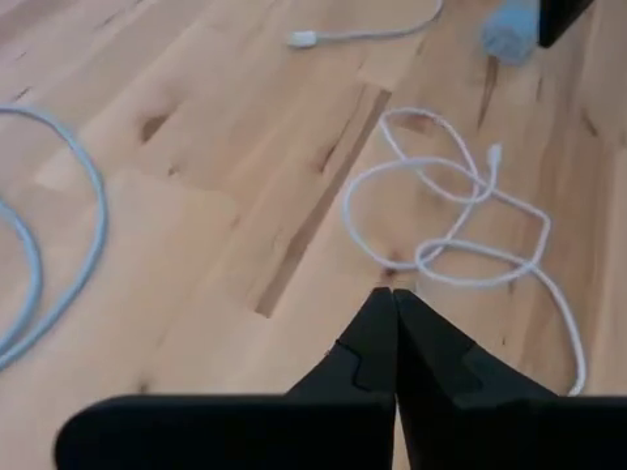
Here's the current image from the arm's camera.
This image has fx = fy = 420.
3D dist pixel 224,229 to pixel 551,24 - 26.8cm
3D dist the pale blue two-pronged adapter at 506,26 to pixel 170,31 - 27.5cm
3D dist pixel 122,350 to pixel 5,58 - 25.4cm
